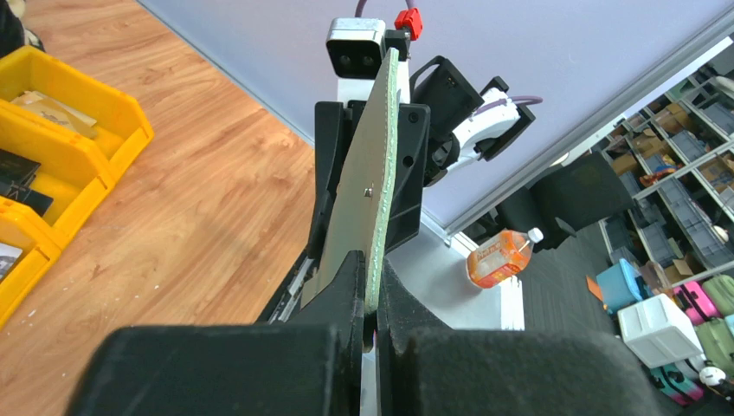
Point x=525, y=118 appears at a camera distance of 0.57 metres.
Point x=112, y=111 appears at a camera distance of 0.56 metres.
The camera is separated from point x=700, y=104 by 4.55 metres.
